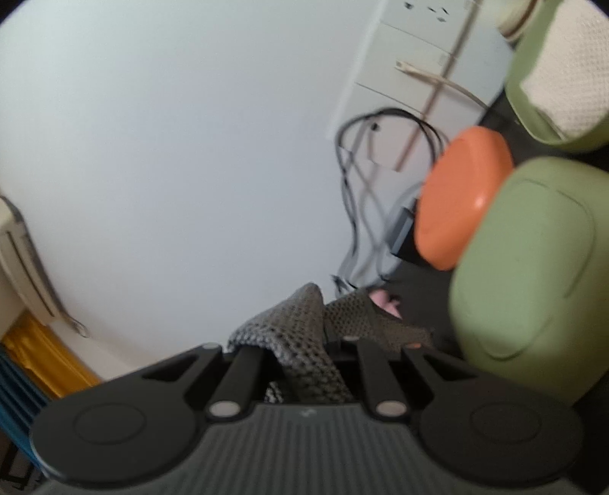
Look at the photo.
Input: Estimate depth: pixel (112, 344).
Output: around 1124 millimetres
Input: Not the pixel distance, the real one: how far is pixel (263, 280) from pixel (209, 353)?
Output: around 470 millimetres
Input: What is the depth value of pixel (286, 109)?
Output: around 334 millimetres
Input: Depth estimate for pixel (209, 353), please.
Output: around 78 millimetres
